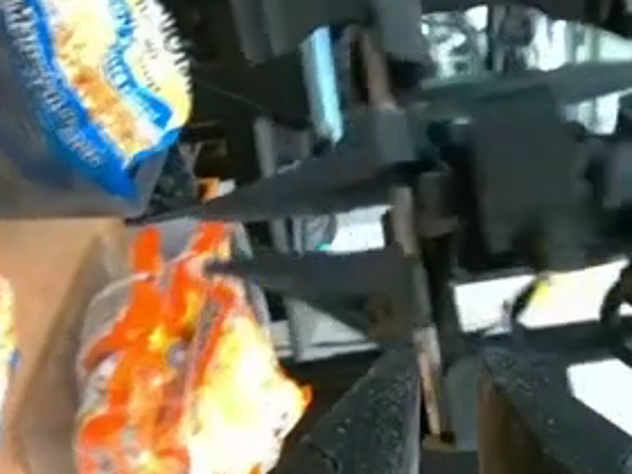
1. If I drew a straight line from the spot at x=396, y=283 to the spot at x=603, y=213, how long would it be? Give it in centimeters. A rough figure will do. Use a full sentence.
A straight line from the spot at x=396, y=283 to the spot at x=603, y=213 would be 9 cm long.
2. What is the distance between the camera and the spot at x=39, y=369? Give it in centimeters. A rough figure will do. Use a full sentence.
The z-distance from the camera to the spot at x=39, y=369 is 45 cm.
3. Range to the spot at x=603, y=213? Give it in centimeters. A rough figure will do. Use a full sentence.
Measured from the camera, the spot at x=603, y=213 is 28 cm away.
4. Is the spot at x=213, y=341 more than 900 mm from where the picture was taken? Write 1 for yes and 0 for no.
0
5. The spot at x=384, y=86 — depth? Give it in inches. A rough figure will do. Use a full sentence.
The estimated depth of the spot at x=384, y=86 from the camera is 12 in.
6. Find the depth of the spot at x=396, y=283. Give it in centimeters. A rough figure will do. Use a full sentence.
Relative to the camera, the spot at x=396, y=283 sits at a depth of 27 cm.
